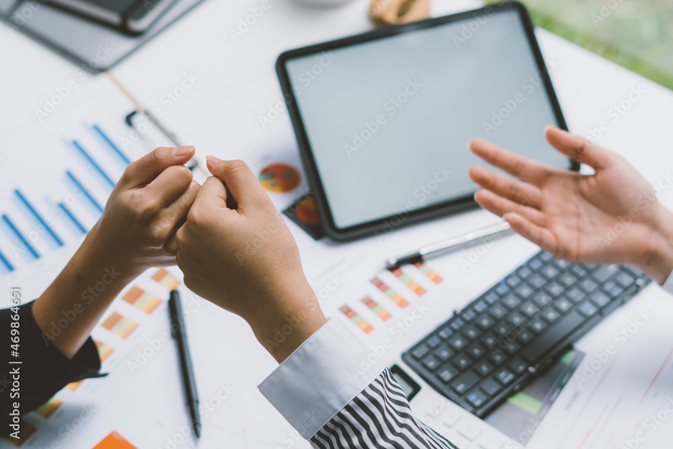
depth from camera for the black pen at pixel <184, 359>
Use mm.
630 millimeters
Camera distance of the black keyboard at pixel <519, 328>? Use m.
0.663 meters
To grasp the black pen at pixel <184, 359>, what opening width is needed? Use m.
0.009 meters
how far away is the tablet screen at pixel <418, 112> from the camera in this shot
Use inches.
29.0 inches
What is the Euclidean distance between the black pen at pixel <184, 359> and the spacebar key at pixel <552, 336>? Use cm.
31.8 centimeters
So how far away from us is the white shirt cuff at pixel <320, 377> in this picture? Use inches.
22.0 inches
